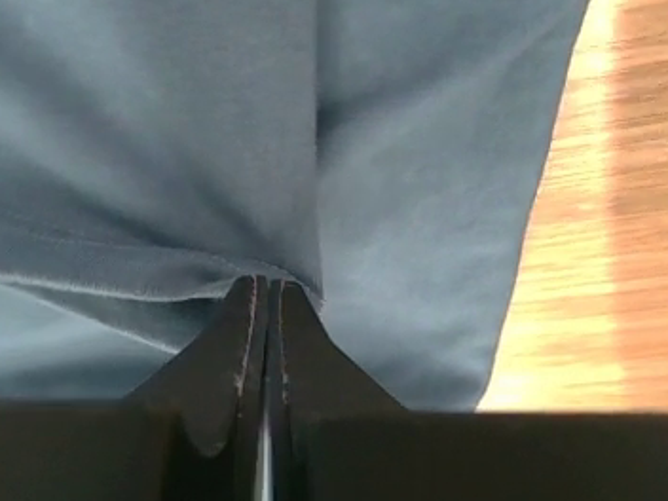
The cloth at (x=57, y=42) on the left side of the tool? Write 1 for yes and 0 for no.

1

